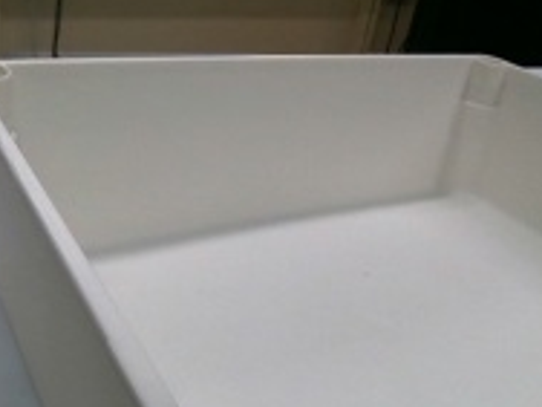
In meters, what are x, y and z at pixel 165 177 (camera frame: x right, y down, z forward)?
(-0.046, -0.011, 0.269)

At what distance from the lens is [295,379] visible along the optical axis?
0.744 ft

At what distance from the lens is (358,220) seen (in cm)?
33.2

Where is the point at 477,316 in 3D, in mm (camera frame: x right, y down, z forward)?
(87, 48, 281)

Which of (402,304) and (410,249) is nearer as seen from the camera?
(402,304)

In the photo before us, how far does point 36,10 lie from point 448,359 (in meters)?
1.457

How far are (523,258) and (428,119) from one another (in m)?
0.086

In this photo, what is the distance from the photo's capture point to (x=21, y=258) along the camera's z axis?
170mm

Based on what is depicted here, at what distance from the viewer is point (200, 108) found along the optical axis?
0.264 meters

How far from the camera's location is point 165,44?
163.4 cm

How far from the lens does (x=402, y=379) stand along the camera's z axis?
0.238 metres

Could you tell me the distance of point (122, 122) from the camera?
0.246 meters

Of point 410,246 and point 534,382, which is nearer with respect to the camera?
point 534,382

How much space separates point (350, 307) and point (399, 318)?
0.067 ft

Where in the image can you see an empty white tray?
[70,241]

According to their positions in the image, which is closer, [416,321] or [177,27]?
[416,321]

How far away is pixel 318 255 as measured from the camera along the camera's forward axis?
29.8 cm

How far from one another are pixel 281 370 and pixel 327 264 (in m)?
0.075
